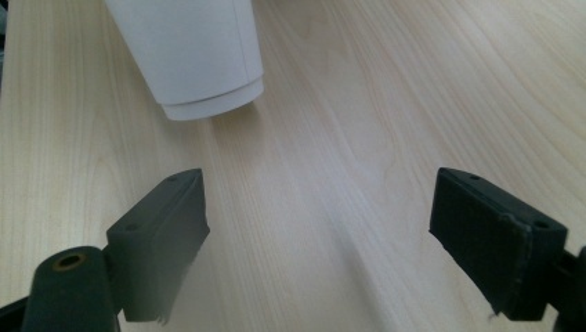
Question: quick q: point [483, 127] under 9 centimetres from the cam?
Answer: no

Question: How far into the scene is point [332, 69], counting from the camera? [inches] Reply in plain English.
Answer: In camera coordinates, point [332, 69] has a depth of 9 inches.

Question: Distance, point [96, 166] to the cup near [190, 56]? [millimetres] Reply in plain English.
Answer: From point [96, 166] to the cup near [190, 56] it is 107 millimetres.

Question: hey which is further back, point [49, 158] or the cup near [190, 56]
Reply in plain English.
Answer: In this photo, of point [49, 158] and the cup near [190, 56], the more distant one is point [49, 158].

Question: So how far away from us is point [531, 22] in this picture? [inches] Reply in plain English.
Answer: The range from the camera to point [531, 22] is 9 inches.

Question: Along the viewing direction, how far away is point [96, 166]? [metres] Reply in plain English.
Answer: From where the picture was taken, point [96, 166] is about 0.20 metres away.

